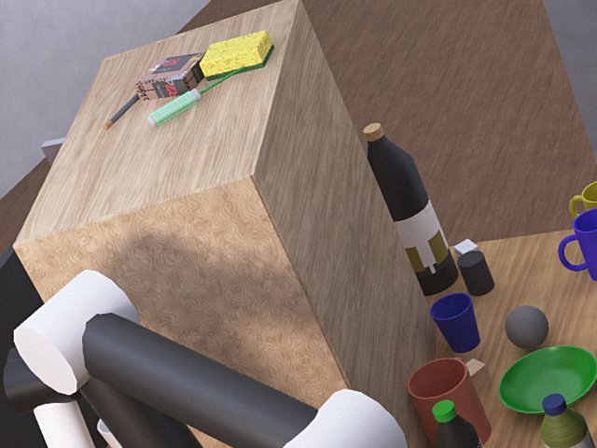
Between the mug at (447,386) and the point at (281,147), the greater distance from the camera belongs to the mug at (447,386).
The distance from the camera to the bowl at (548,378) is 2.30 metres.
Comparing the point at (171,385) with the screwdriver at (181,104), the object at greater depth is the screwdriver at (181,104).
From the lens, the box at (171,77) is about 2.10 metres away.
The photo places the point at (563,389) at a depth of 2.26 metres.
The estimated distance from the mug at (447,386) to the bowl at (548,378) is 0.15 metres.
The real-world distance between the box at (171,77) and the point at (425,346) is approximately 0.63 metres.
